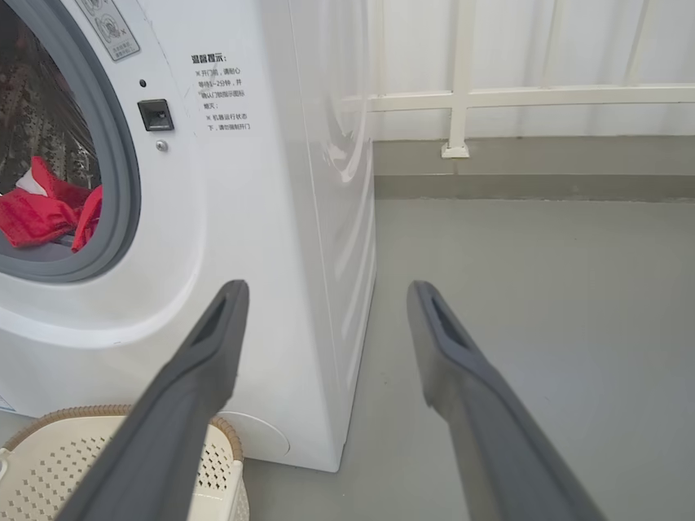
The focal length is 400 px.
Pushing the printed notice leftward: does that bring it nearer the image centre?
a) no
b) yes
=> a
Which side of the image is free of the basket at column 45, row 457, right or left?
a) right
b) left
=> a
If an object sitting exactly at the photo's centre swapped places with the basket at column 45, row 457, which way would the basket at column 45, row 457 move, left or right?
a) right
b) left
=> a
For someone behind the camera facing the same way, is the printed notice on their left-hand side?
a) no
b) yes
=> b
